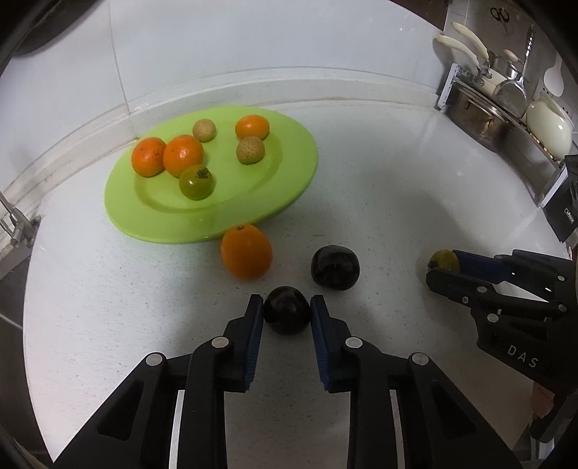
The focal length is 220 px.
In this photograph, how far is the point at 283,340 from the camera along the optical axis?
0.397 ft

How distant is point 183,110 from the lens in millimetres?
245

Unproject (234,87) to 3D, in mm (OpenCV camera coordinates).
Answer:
(-73, -225, 253)

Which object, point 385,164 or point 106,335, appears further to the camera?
point 385,164

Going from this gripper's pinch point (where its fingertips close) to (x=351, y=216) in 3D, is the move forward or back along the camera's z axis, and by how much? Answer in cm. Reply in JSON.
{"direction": "forward", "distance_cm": 4.6}

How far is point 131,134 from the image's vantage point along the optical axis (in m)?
0.229

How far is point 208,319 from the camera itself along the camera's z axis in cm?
12.5

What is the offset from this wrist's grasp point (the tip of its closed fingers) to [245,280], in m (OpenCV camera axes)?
(-0.026, -0.012, 0.010)

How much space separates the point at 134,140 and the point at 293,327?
32.1 centimetres

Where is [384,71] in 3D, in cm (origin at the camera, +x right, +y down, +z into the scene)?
(20.3, -35.7, 31.8)

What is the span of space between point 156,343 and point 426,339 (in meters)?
0.178

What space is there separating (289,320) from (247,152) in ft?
0.487

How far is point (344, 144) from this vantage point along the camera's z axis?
24.1cm

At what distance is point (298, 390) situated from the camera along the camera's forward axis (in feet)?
0.344

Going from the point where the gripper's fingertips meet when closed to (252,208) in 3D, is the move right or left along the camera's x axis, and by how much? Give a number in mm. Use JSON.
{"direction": "left", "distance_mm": 23}

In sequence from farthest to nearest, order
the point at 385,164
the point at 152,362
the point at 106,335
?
1. the point at 385,164
2. the point at 106,335
3. the point at 152,362

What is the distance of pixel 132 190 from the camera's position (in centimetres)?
16.6

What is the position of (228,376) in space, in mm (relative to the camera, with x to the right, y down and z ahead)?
(-19, 44, 63)

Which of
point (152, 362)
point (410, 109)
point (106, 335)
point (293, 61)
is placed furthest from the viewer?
point (410, 109)

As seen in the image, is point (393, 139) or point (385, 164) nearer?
point (385, 164)

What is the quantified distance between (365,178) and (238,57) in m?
0.247

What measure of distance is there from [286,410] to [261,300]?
66mm

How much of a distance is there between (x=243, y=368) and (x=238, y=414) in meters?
0.060

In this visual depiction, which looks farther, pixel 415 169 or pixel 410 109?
pixel 410 109

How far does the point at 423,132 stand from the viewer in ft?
0.997

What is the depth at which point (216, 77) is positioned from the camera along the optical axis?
23.7cm

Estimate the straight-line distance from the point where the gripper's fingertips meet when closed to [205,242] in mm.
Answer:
73
